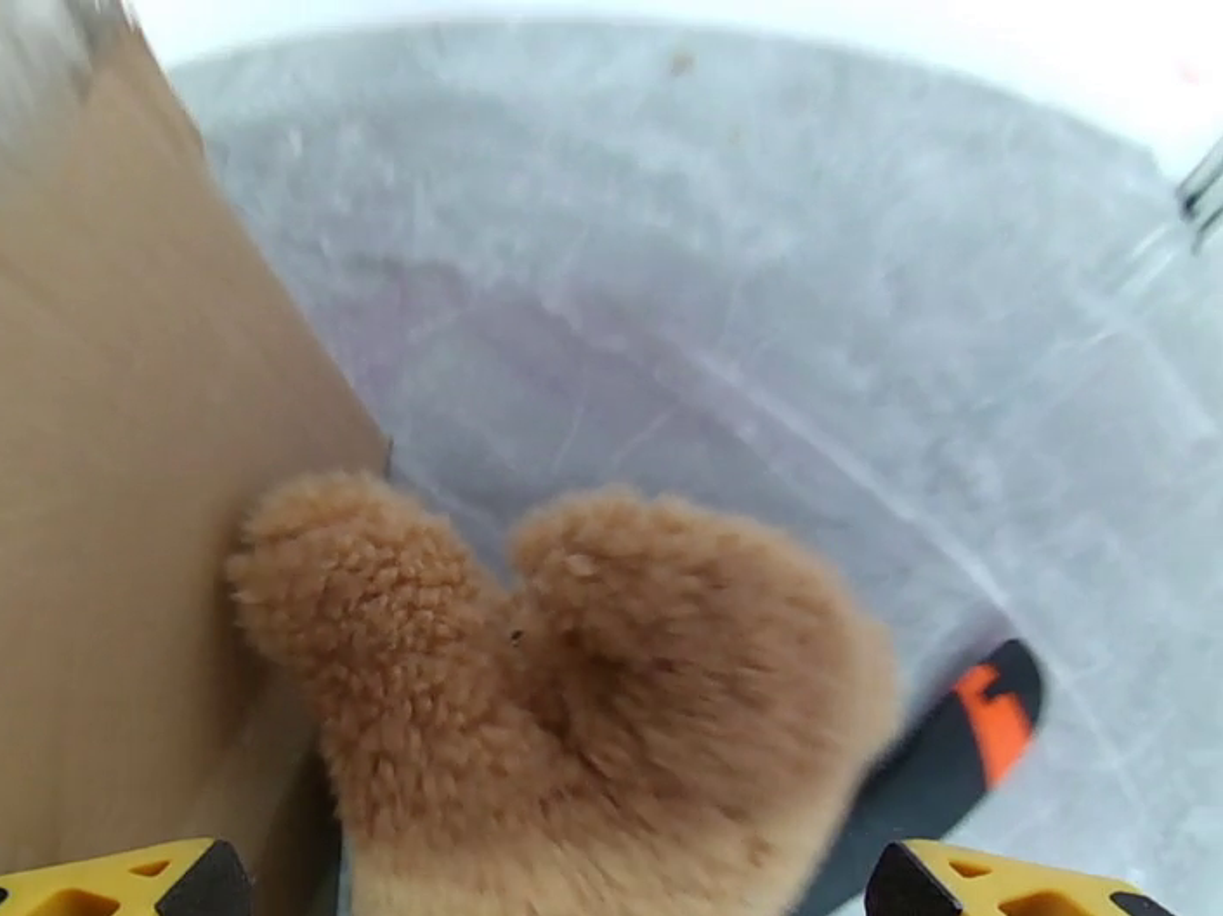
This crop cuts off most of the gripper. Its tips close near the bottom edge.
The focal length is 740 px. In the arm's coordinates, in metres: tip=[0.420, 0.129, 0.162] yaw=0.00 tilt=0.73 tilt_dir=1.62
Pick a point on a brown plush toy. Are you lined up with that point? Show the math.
Brown plush toy: pixel (587, 762)
Where the gripper would land if lowered vertically: (575, 845)
Error right in the picture ≈ 0.003 m
Error up in the picture ≈ 0.016 m
Picture right, in the arm's axes = (cos(yaw), sin(yaw)) = (cos(0.00), sin(0.00)) = (1.000, 0.000)
Picture up, in the arm's axes = (-sin(yaw), cos(yaw)) = (0.000, 1.000)
Move = error right × picture right + error up × picture up = 0.003 × (1.000, 0.000) + 0.016 × (0.000, 1.000) = (0.003, 0.016) m
Target = tip + move = (0.420, 0.129) + (0.003, 0.016) = (0.423, 0.145) m
Length of the move = √(0.003² + 0.016²) = 0.016 m
Lined up (within 0.02 m)? 0.016 < 0.02, so yes
